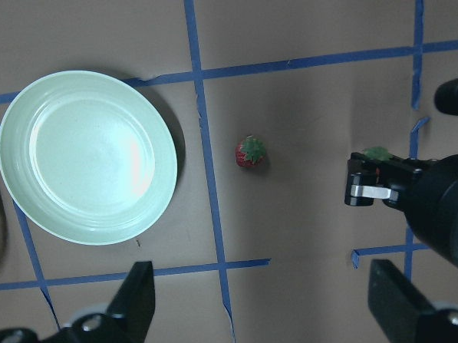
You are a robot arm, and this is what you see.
Question: Given the small red strawberry seen at [249, 151], is the plate seen at [87, 163] left or right of it in the image?
Answer: Left.

Question: Avoiding the small red strawberry seen at [249, 151]: gripper up or down in frame?
Answer: Down.

Question: Moving the gripper 60 cm ahead, are its fingertips carried past the plate seen at [87, 163]?
Answer: Yes.

